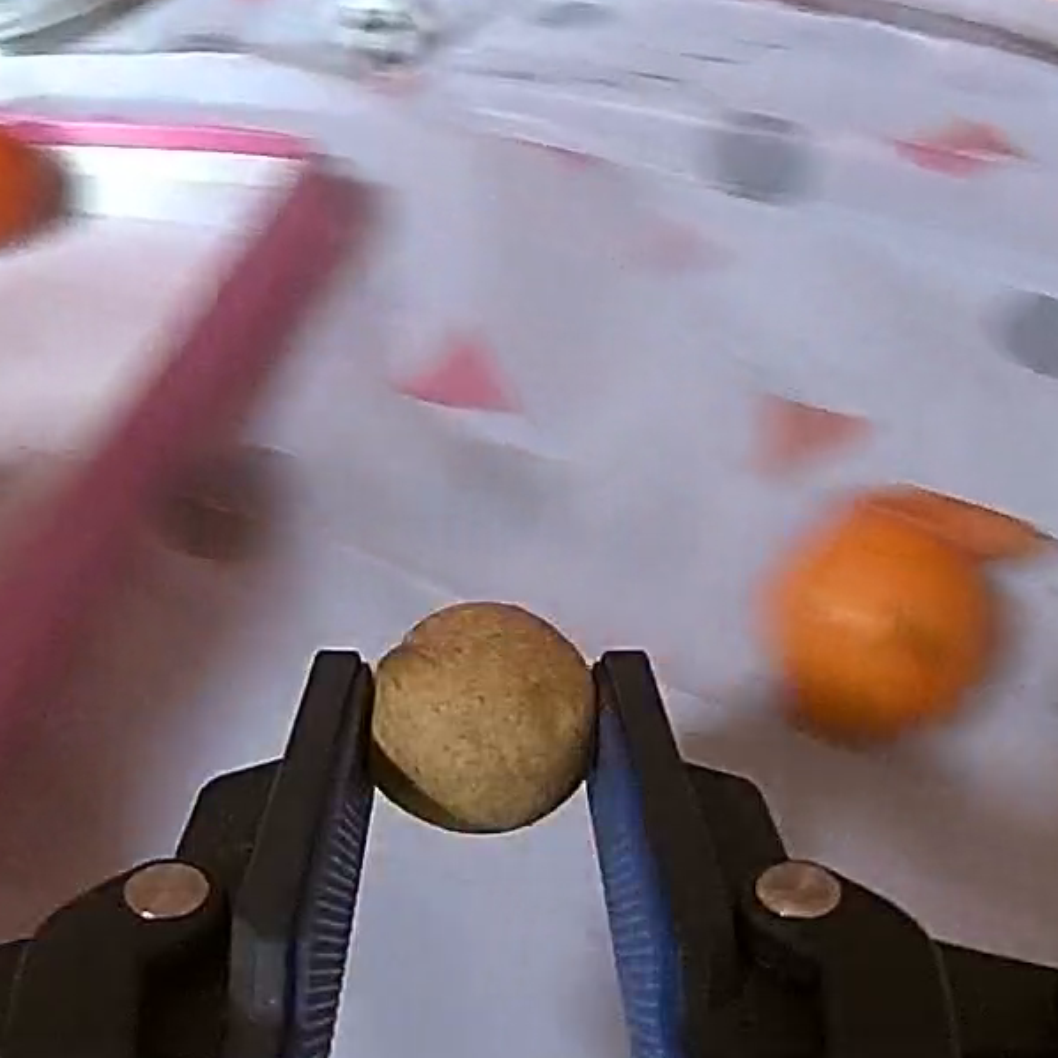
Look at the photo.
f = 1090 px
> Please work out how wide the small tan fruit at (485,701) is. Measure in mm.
22mm
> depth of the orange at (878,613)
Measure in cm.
17.3cm
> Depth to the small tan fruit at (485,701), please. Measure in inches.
4.1in
